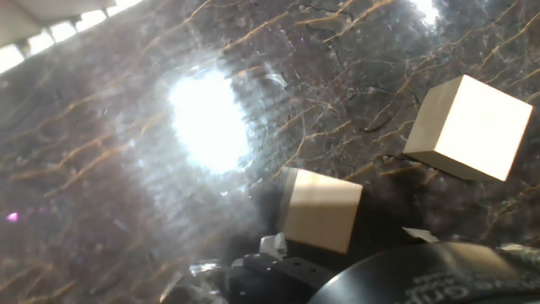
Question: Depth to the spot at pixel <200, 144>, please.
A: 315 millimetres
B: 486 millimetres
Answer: A

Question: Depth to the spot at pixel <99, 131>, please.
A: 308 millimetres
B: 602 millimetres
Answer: A

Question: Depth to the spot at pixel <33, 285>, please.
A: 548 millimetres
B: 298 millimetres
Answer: B

